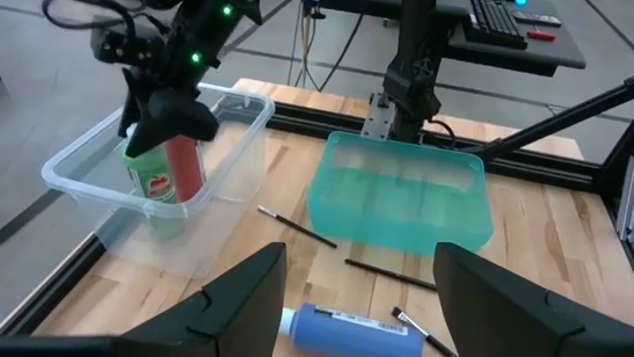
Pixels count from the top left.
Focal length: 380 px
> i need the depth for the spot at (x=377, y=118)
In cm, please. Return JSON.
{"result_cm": 76.1}
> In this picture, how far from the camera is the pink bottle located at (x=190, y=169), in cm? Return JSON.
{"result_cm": 50.1}
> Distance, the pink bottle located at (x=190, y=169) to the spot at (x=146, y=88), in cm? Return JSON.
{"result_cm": 13.4}
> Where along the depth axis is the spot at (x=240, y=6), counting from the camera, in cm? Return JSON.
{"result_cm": 39.0}
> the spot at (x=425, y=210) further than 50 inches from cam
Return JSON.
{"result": false}
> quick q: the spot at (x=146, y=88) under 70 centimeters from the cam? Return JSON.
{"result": true}
